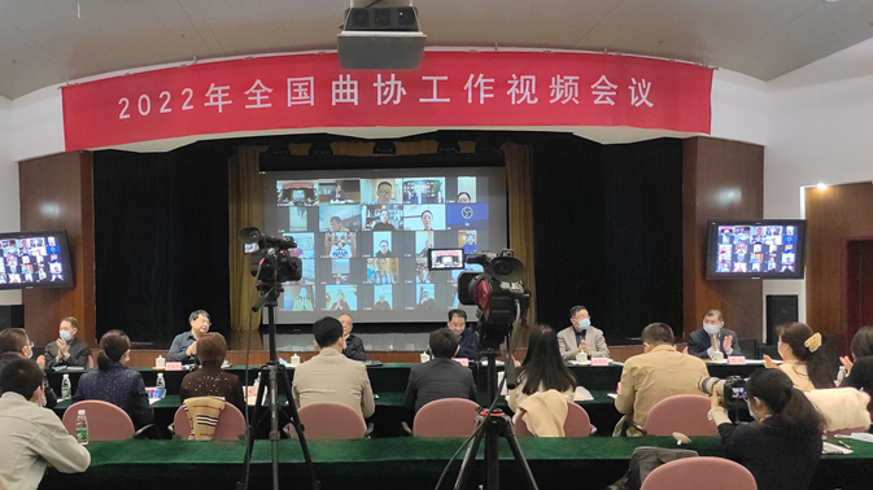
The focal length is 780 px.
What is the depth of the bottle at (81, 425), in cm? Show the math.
Endpoints: (82, 409), (82, 444)
Physical size ≈ 18.7 cm
Apparent size = 444 - 409 = 35 px
Distance from the camera = focal length × physical size / apparent size = 780 × 18.7 / 35 = 416.7 cm
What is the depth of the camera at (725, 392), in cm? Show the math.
Endpoints: (699, 387), (746, 387)
Physical size ≈ 20.0 cm
Apparent size = 746 - 699 = 47 px
Distance from the camera = focal length × physical size / apparent size = 780 × 20.0 / 47 = 331.9 cm
